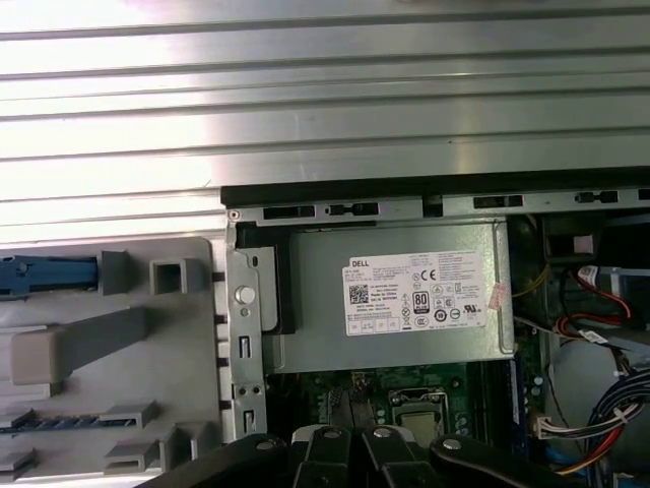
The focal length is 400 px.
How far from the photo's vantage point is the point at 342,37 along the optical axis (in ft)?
1.257

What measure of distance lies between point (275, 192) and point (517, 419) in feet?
0.944

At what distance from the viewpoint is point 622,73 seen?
38.7 centimetres

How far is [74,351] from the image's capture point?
0.817 ft

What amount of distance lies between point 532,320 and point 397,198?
23.1cm

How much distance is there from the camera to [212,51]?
380mm

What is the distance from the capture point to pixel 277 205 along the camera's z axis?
210mm

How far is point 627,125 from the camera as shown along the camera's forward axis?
15.18 inches

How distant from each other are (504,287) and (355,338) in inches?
3.42

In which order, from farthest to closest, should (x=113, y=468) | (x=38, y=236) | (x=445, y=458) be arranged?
(x=38, y=236)
(x=113, y=468)
(x=445, y=458)

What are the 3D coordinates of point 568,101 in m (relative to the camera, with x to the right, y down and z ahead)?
(0.236, -0.143, 0.386)

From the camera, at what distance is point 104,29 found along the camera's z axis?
0.378m

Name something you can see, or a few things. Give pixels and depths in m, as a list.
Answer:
- power supply [397, 304]: 0.220 m

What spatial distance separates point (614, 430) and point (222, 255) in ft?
1.165

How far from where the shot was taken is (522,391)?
13.03 inches

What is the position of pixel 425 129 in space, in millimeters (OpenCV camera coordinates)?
(96, -114, 383)

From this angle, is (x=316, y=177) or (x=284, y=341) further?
(x=316, y=177)

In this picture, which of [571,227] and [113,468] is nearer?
[571,227]
